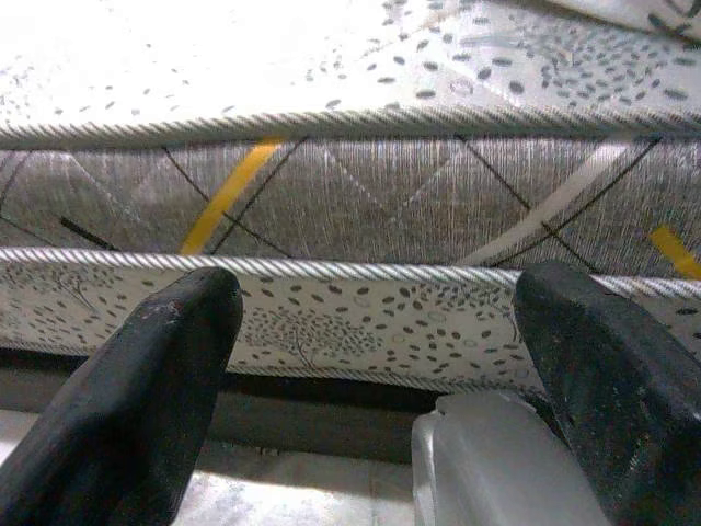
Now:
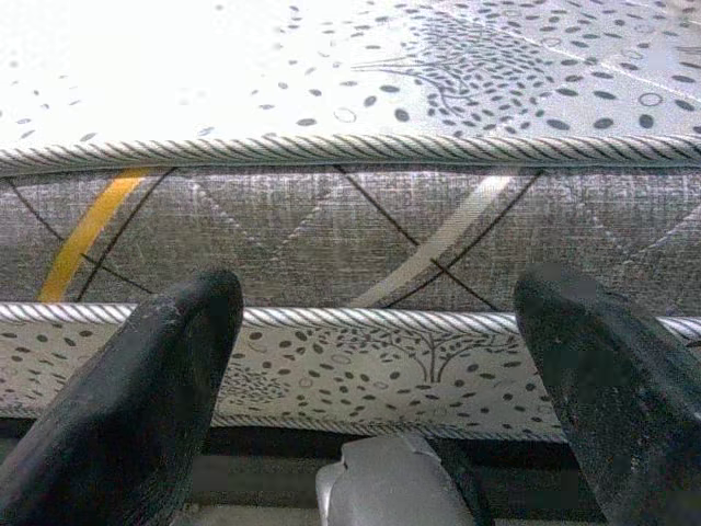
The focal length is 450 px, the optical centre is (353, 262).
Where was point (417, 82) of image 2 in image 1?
[529, 55]
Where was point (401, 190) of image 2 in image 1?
[518, 158]
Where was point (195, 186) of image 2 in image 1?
[326, 153]
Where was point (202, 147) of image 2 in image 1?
[336, 117]
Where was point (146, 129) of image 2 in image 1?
[277, 101]
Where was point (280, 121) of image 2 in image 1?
[402, 93]
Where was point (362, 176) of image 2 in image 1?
[481, 145]
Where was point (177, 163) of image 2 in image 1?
[310, 133]
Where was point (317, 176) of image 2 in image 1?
[438, 145]
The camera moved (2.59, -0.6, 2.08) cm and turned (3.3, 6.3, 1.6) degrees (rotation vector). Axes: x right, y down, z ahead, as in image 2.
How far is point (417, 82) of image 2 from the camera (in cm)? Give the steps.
In image 1: (529, 55)
Lens distortion: small
Corrected for the turn = (529, 55) rotated by (-3.3, -6.3, -1.6) degrees = (466, 88)
Shift in x = 466 - 417 = 49 px
Pixels from centre = 466 - 353 = 113 px
Depth = (focal length · move right - pixels from centre · move ahead) / shift = (450 · 2.59 - 113 · 2.08) / 49 = (1165.5 - 235.04) / 49 = 930.46 / 49 = 19.0 cm
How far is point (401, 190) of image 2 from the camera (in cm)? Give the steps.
In image 1: (518, 158)
Lens distortion: small
Corrected for the turn = (518, 158) rotated by (-3.3, -6.3, -1.6) degrees = (460, 184)
Shift in x = 460 - 401 = 59 px
Pixels from centre = 460 - 353 = 107 px
Depth = (focal length · move right - pixels from centre · move ahead) / shift = (450 · 2.59 - 107 · 2.08) / 59 = (1165.5 - 222.56) / 59 = 942.94 / 59 = 16.0 cm
